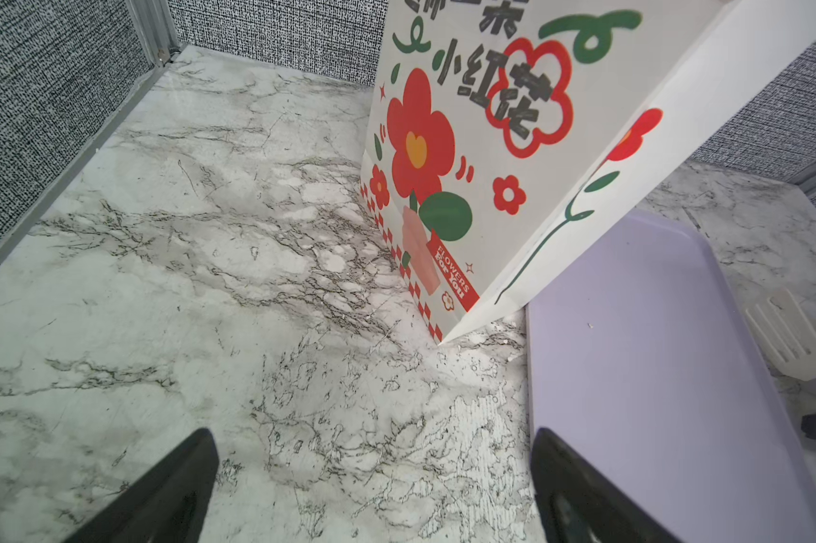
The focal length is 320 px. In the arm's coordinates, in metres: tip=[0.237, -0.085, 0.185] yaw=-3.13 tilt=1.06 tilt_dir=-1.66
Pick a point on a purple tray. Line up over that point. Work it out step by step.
Purple tray: pixel (651, 388)
Going straight down, the gripper lands at: (326, 477)
Error right in the image ≈ 0.323 m
Error up in the image ≈ 0.068 m
Image right, in the arm's axes = (cos(yaw), sin(yaw)) = (cos(-3.13), sin(-3.13)) = (-1.000, -0.012)
Image up, in the arm's axes = (-sin(yaw), cos(yaw)) = (0.012, -1.000)
Move = error right × image right + error up × image up = 0.323 × (-1.000, -0.012) + 0.068 × (0.012, -1.000) = (-0.322, -0.072) m
Goal = tip + move = (0.237, -0.085) + (-0.322, -0.072) = (-0.085, -0.157) m
Distance to move = √((-0.322)² + (-0.072)²) = 0.330 m
Lined up before the move (within 0.02 m)? 0.330 ≥ 0.02, so no
